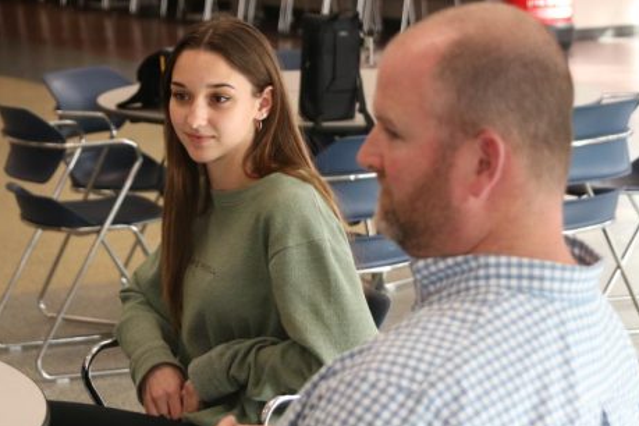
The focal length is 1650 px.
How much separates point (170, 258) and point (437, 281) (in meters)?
1.34

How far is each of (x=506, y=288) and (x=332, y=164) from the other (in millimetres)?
2936

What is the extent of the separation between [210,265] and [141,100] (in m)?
2.53

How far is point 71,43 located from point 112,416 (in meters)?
10.9

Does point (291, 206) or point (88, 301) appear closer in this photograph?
point (291, 206)

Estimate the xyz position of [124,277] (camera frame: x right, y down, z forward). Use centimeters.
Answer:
(-64, 21, 539)

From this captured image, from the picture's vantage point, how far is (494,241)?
174 centimetres

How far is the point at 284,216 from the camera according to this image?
2.83 m

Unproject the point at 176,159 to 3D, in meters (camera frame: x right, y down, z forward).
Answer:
(-0.26, -0.10, 3.03)

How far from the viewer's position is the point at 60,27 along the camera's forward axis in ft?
48.4

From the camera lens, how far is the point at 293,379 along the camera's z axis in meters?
2.76

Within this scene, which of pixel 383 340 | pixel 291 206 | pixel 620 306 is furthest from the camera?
pixel 620 306

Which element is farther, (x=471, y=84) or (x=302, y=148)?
(x=302, y=148)

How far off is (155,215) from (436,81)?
360 cm

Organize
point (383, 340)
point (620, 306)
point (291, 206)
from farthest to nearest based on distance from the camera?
point (620, 306)
point (291, 206)
point (383, 340)

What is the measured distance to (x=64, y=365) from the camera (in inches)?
199

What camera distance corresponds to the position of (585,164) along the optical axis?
5.03 m

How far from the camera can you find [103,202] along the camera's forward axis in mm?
5419

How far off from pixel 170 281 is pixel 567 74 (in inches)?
55.0

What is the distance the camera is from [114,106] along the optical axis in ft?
17.8

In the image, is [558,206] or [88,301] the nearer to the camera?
[558,206]

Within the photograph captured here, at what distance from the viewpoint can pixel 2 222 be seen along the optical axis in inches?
274

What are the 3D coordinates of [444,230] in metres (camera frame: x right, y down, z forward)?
(0.13, 0.02, 1.74)
